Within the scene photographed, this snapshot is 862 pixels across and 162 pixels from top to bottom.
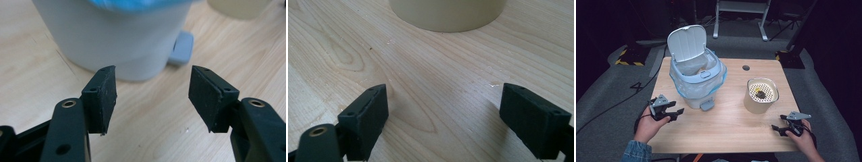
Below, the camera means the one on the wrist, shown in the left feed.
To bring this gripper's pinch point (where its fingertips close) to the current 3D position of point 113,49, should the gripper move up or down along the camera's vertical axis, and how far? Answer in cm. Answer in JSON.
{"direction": "up", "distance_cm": 3.1}

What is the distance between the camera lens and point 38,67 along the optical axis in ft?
0.72

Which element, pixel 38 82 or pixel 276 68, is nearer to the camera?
pixel 38 82

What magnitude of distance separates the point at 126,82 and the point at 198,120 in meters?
0.11

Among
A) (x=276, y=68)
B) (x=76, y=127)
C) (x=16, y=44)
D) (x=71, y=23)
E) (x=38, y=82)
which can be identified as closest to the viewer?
(x=76, y=127)

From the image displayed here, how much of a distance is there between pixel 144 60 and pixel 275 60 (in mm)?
269

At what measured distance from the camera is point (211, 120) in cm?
8.3

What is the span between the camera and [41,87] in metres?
0.20

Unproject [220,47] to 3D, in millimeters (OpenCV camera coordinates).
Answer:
(151, -67, 285)

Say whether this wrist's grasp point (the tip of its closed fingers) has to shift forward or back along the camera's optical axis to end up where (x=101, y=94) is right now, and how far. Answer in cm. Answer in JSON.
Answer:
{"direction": "back", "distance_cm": 3.1}

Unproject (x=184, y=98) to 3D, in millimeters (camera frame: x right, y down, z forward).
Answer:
(62, 25, 215)

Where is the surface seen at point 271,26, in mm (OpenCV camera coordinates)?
(298, -127, 339)

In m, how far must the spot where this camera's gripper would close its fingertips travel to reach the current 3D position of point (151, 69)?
0.10

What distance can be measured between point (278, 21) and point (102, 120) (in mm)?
477

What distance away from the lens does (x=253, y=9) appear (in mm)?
319

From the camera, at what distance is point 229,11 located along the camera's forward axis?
1.094 feet

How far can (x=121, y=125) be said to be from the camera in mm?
185

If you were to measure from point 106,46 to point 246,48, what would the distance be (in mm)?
279

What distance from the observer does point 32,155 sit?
0.209 ft

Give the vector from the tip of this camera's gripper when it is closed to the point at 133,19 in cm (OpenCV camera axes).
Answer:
(-1.2, -4.8, 1.6)

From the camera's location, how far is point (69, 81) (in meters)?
0.21

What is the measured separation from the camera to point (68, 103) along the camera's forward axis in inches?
2.97

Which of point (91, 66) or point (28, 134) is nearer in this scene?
point (28, 134)

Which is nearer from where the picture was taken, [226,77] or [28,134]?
[28,134]

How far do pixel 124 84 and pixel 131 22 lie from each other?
109 millimetres

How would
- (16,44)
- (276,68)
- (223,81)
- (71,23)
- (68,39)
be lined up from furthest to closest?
(276,68) > (16,44) > (68,39) > (71,23) > (223,81)

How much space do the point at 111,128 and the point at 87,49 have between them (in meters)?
0.10
